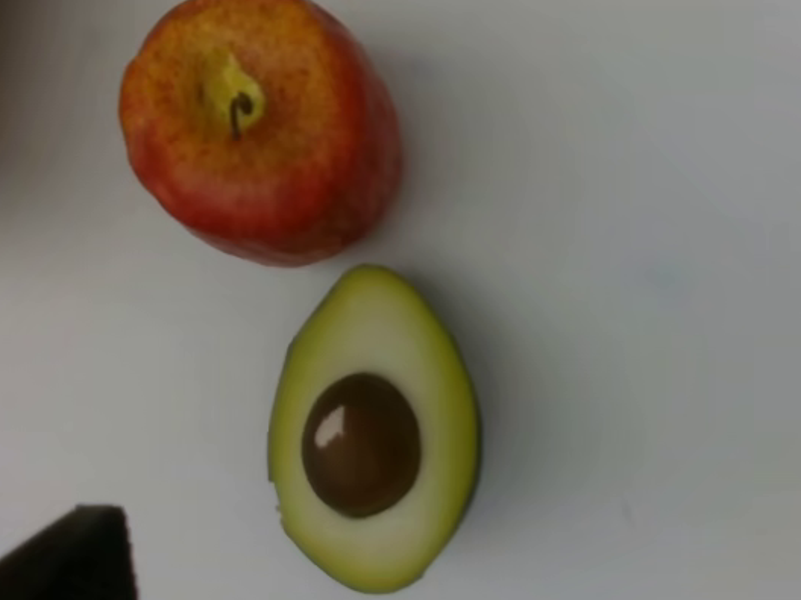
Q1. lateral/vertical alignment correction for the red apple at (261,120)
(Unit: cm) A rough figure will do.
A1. left: 6, up: 3

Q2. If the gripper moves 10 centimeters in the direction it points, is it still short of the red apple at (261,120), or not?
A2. Yes

